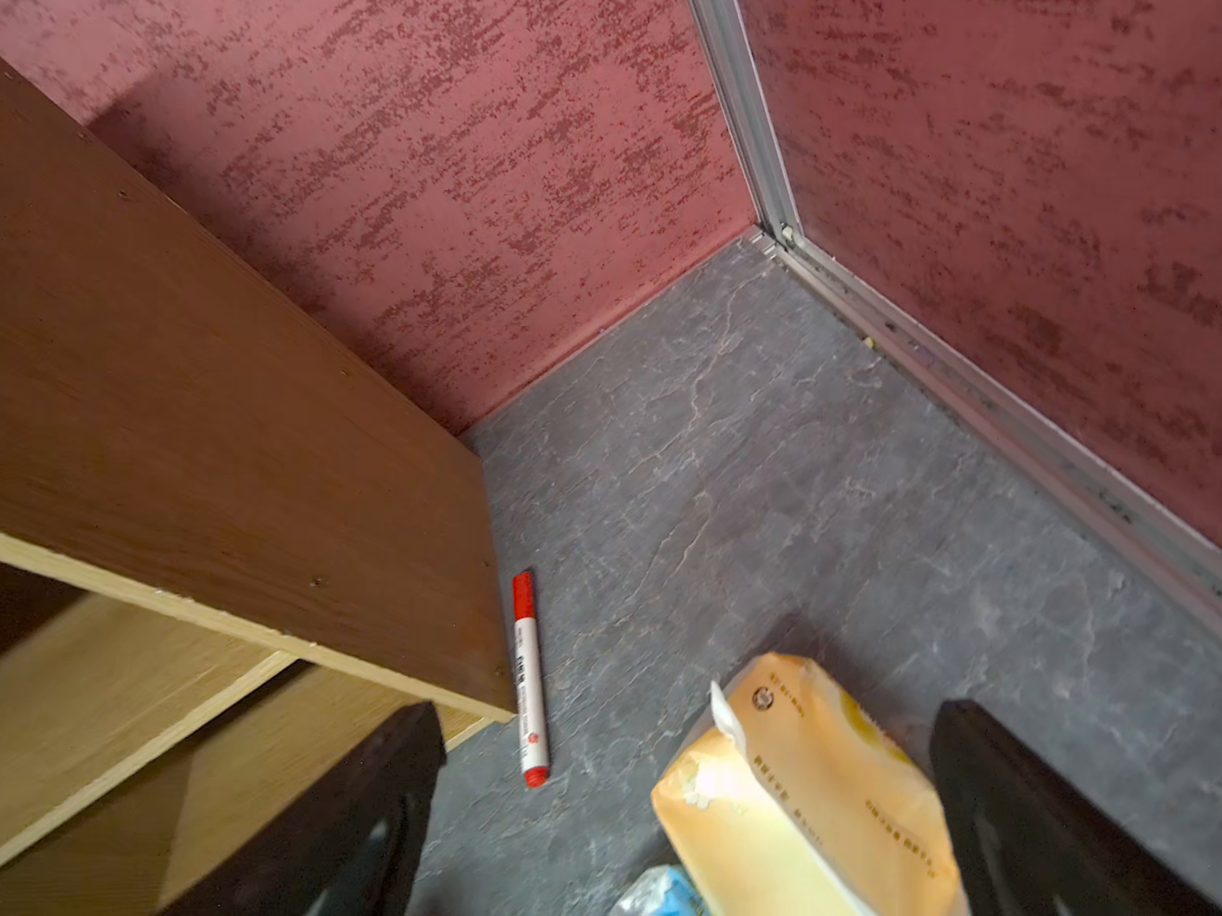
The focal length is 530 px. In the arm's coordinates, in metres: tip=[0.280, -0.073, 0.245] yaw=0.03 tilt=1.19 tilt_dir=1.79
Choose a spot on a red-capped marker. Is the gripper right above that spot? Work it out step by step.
Red-capped marker: at (526, 632)
Spot straight below the gripper: (866, 838)
Error right in the picture ≈ -0.225 m
Error up in the picture ≈ 0.124 m
Picture right, in the arm's axes = (cos(yaw), sin(yaw)) = (cos(0.03), sin(0.03)) = (1.000, 0.030)
Picture up, in the arm's axes = (-sin(yaw), cos(yaw)) = (-0.030, 1.000)
Move = error right × picture right + error up × picture up = -0.225 × (1.000, 0.030) + 0.124 × (-0.030, 1.000) = (-0.229, 0.117) m
Goal = tip + move = (0.280, -0.073) + (-0.229, 0.117) = (0.051, 0.044) m
Length of the move = √((-0.229)² + 0.117²) = 0.257 m
Lined up (within 0.02 m)? 0.257 ≥ 0.02, so no
